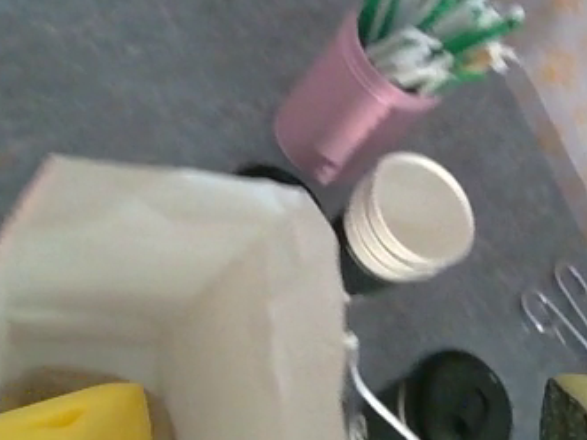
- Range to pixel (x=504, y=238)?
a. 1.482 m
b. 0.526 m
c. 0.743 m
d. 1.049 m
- c.
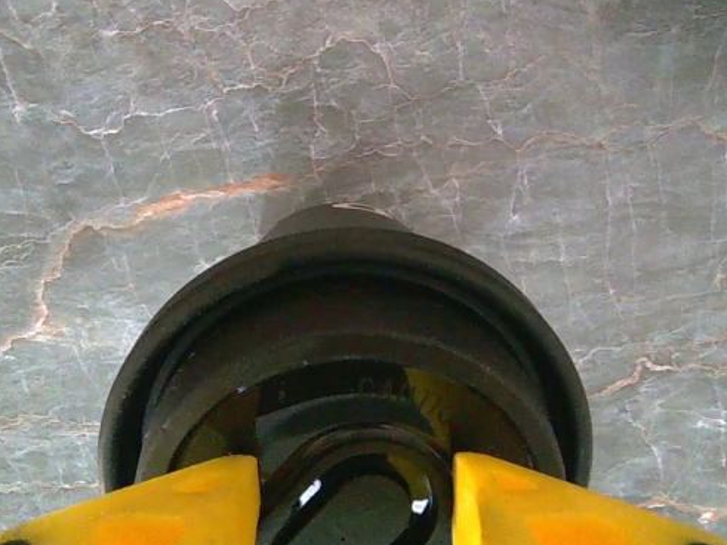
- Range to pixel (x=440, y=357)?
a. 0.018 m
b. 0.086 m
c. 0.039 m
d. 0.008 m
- b.
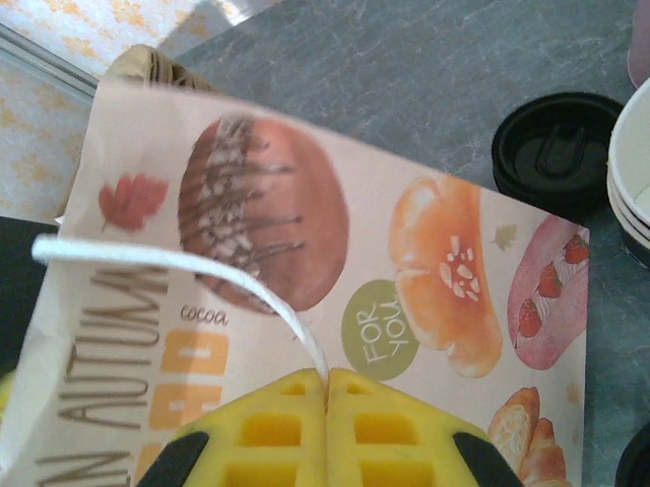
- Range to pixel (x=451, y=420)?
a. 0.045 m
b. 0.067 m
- b.
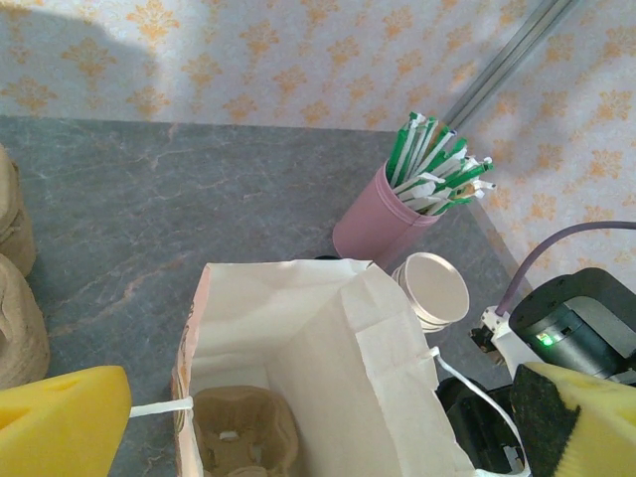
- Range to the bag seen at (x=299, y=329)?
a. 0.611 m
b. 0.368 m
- b.
